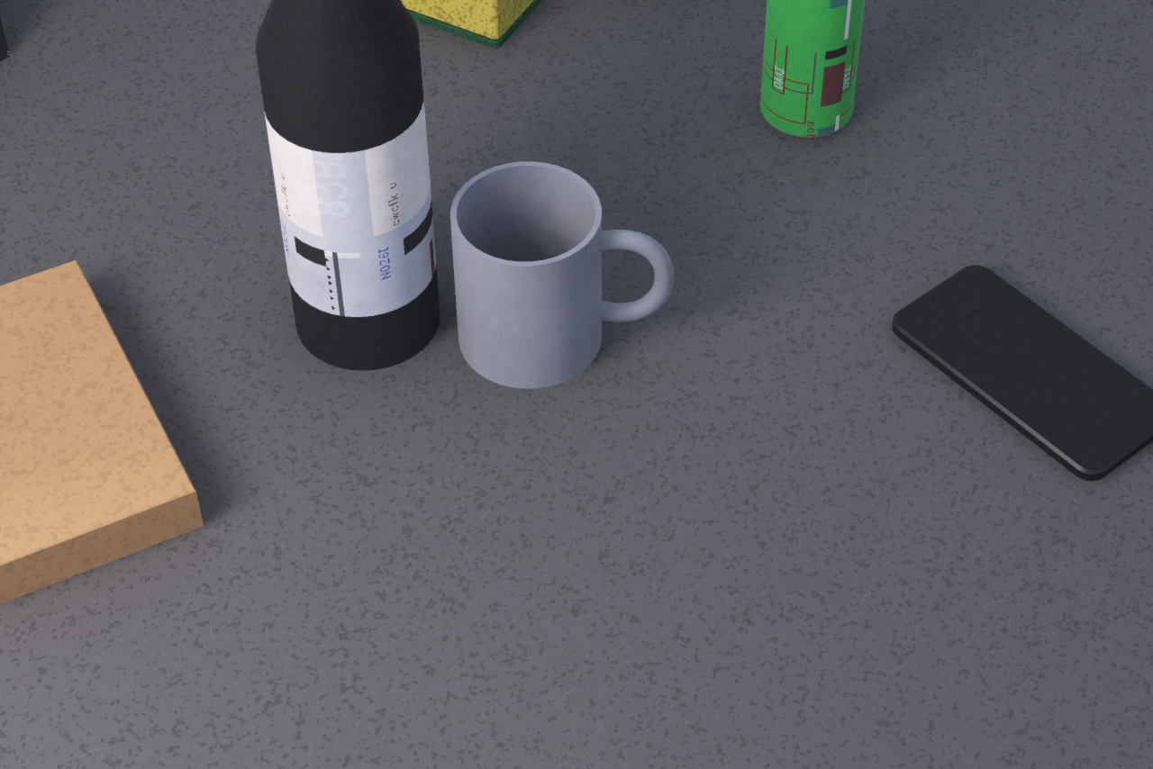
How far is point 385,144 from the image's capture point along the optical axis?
1052mm

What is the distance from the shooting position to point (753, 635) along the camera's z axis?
1045 mm

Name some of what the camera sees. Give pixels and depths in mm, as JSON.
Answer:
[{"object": "mug", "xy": [540, 299], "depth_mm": 1102}]

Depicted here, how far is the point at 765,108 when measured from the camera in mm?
1276

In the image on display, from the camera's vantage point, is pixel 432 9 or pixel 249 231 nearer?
pixel 249 231

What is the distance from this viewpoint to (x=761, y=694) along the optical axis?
3.356ft

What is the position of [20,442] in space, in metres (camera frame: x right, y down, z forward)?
(-0.270, 0.028, 1.091)

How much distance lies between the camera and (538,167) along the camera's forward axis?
1132mm

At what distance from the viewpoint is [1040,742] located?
1005 millimetres

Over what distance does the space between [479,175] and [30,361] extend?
0.244m

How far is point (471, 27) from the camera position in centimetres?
132.7

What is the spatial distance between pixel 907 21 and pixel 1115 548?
40.4 centimetres

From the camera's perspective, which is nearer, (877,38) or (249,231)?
(249,231)

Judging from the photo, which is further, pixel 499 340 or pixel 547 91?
pixel 547 91

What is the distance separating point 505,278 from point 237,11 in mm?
359

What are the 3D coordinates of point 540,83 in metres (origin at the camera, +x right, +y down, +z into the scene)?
(-0.021, -0.175, 1.310)

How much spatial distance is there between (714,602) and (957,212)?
302 mm

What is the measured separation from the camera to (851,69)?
1.248m
